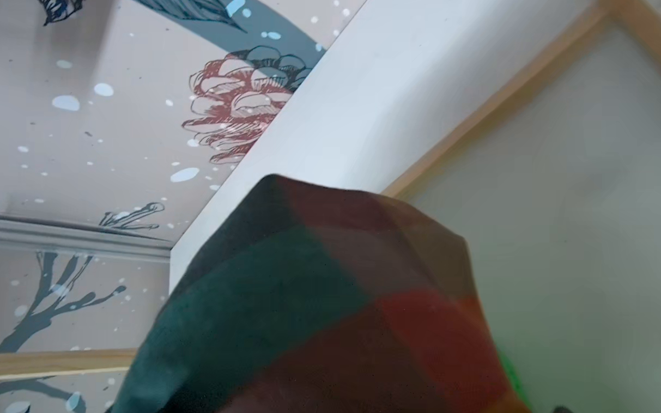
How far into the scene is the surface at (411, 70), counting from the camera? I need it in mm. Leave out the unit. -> 341
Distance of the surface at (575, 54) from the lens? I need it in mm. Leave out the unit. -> 220
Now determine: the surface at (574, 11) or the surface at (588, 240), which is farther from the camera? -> surface at (574, 11)
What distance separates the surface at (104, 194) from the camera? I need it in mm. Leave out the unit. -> 738
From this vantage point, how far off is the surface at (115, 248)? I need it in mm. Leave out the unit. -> 845
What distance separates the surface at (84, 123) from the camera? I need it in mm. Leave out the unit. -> 597
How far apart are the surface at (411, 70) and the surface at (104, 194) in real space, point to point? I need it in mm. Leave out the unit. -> 650
